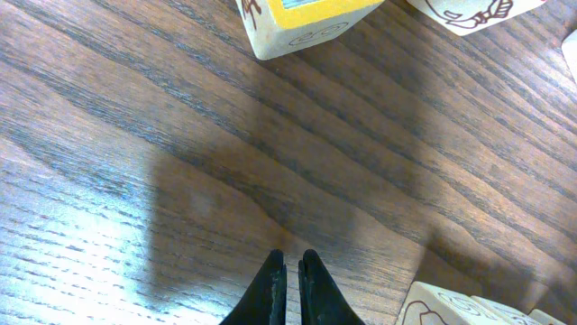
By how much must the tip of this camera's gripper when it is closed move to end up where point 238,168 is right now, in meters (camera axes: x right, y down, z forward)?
(-0.016, -0.032, 0.000)

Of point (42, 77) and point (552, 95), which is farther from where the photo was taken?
point (552, 95)

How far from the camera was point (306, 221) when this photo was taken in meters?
0.103

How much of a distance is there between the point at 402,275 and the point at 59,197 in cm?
12.0

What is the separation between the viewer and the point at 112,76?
0.084 meters

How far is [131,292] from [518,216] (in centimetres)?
15.5

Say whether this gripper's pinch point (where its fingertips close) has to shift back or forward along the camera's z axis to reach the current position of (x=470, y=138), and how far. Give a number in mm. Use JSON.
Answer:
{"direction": "forward", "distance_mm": 21}

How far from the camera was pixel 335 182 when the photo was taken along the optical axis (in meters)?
0.104

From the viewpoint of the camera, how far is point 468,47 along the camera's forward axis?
4.41 inches

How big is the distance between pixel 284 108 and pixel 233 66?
0.068ft

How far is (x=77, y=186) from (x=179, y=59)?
0.157 ft

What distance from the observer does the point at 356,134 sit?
4.10 inches

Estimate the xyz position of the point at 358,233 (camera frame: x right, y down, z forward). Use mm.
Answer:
(25, 26, 108)

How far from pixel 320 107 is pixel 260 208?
40 millimetres

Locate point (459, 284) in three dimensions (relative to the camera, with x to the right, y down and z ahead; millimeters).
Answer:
(71, 52, 123)

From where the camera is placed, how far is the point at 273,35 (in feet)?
0.228

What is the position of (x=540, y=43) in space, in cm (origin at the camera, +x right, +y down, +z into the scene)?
(10.3, -4.9, 12.0)

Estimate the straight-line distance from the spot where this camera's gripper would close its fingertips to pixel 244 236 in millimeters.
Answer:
18

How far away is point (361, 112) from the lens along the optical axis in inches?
4.09

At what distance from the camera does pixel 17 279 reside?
0.083m

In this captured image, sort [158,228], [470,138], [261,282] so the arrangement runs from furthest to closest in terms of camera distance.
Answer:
[470,138] → [158,228] → [261,282]

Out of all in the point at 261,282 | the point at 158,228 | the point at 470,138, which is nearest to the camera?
the point at 261,282

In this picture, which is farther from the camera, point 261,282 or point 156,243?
point 156,243

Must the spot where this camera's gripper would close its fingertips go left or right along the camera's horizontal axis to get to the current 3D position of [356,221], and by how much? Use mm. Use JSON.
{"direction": "right", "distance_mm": 25}

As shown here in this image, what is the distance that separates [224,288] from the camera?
0.098m

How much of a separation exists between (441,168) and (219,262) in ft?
0.295

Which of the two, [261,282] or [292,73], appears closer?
[261,282]
